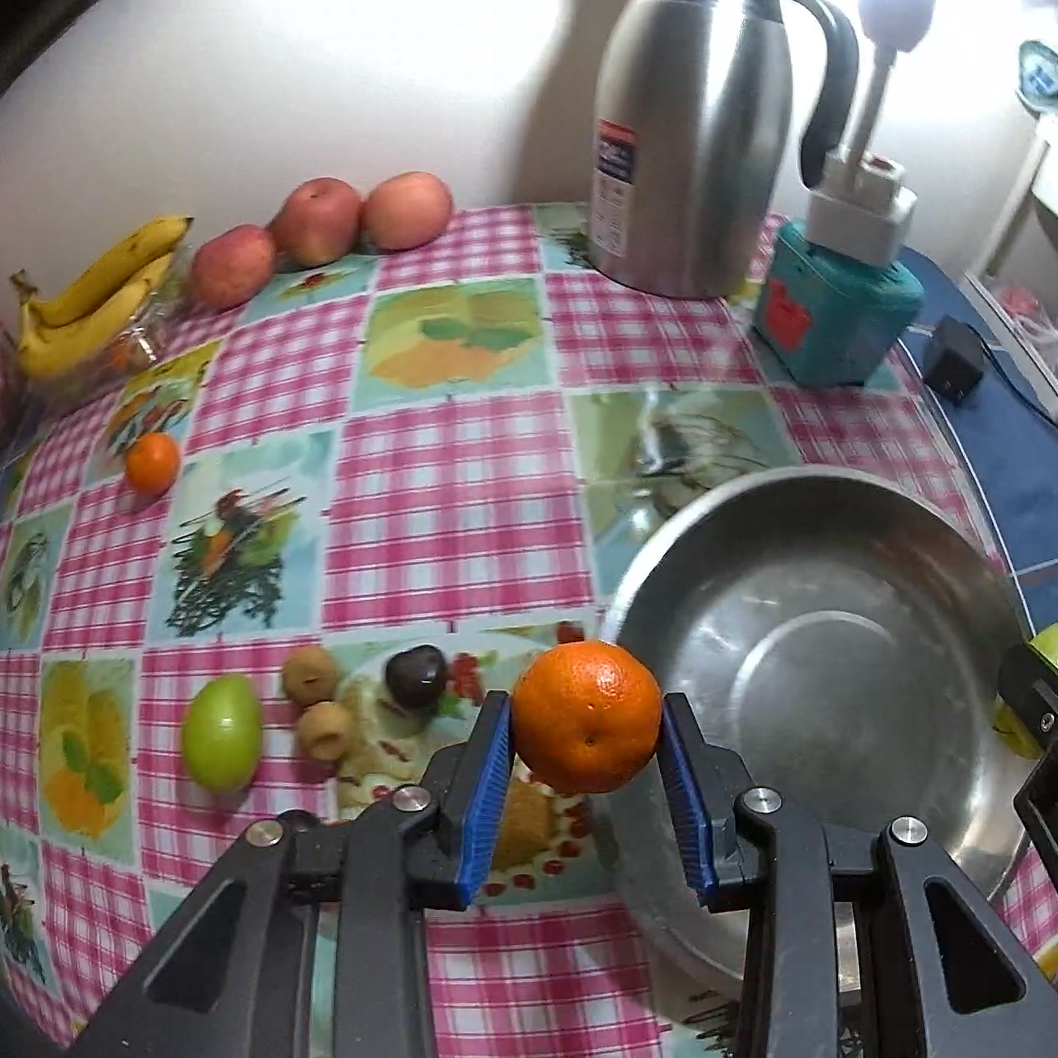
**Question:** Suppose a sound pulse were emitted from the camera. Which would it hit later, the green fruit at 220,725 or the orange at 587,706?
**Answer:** The green fruit

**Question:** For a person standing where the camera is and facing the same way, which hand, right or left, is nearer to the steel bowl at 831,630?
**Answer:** Right

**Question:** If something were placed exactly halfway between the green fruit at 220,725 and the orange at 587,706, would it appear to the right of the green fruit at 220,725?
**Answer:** Yes

